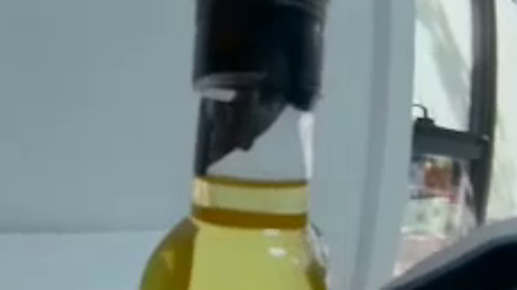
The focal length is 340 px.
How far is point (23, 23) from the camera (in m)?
0.46
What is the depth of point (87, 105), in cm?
50.6
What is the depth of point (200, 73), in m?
0.09
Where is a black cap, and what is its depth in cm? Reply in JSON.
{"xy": [259, 12], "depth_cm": 8.5}
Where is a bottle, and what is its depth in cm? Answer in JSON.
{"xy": [234, 286], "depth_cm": 9.2}
